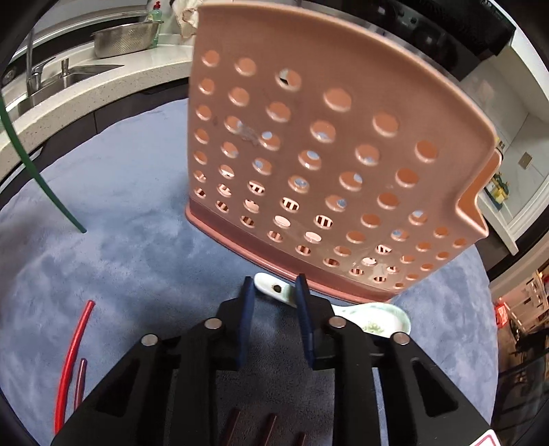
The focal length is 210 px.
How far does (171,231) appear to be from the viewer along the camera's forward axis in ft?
0.465

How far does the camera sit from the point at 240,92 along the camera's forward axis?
74mm

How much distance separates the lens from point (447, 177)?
63 mm

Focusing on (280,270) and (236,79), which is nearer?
(236,79)

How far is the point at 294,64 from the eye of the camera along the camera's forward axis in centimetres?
5.8

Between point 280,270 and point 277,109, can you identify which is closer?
point 277,109

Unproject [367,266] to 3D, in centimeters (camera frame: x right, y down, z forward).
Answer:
(5.6, 2.2, 12.0)

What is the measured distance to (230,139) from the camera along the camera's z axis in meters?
0.093

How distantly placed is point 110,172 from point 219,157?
0.472 ft

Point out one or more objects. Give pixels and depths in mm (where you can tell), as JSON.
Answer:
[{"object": "soft blue-grey cloth", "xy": [130, 261], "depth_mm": 116}, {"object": "pale ceramic spoon", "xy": [374, 321], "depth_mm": 131}, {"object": "red chopstick", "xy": [74, 347]}]

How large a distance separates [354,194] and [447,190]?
4.3 cm

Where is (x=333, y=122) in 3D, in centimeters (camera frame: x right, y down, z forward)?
(2.1, -4.0, 6.9)

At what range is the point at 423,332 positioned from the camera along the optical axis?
0.458ft

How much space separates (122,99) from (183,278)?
362 mm

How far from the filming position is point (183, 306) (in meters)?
0.111

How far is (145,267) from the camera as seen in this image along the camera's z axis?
0.384 feet

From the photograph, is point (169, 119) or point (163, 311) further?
point (169, 119)

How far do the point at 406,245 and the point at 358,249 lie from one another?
0.091ft
